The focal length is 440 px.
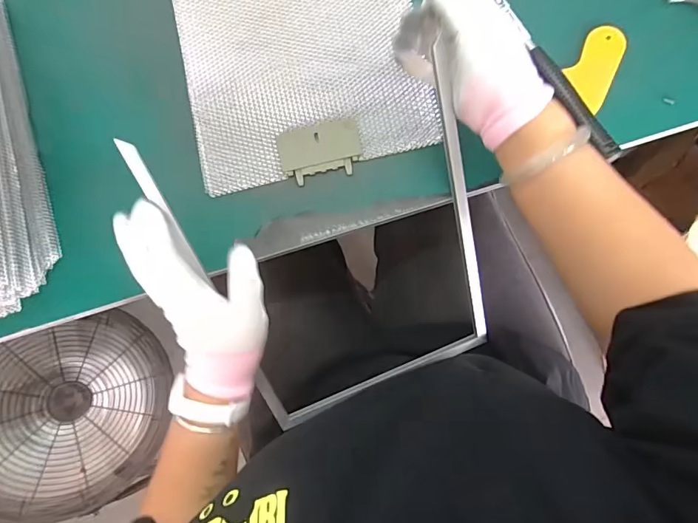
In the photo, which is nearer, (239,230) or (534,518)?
(534,518)

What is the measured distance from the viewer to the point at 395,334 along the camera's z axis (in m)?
0.574

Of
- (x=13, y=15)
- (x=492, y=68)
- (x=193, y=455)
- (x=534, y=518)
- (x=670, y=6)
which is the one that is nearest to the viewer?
(x=534, y=518)

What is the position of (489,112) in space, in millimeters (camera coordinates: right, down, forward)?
(115, -122, 356)

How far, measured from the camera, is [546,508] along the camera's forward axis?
231mm

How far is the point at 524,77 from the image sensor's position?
345 millimetres

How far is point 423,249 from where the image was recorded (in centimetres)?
57.4

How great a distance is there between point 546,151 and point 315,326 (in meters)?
0.343

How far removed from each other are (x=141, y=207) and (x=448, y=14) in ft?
0.927

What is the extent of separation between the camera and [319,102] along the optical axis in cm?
46.5

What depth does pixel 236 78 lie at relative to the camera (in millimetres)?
470

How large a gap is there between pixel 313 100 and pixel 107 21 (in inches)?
10.80

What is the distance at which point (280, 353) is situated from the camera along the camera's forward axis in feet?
1.794

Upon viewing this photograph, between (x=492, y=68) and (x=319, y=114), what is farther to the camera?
(x=319, y=114)

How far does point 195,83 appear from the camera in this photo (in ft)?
1.530

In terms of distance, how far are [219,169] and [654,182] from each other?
94.1 centimetres

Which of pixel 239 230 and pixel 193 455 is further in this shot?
pixel 239 230

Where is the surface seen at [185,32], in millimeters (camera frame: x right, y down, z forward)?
(-176, -247, 469)

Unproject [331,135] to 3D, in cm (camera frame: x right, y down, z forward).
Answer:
(-1.8, -13.1, 45.4)

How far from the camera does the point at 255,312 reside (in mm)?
362

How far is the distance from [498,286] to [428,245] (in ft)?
0.332

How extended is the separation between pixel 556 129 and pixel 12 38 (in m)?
0.591

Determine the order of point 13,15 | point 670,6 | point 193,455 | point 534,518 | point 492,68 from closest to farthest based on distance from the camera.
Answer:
point 534,518
point 492,68
point 193,455
point 670,6
point 13,15
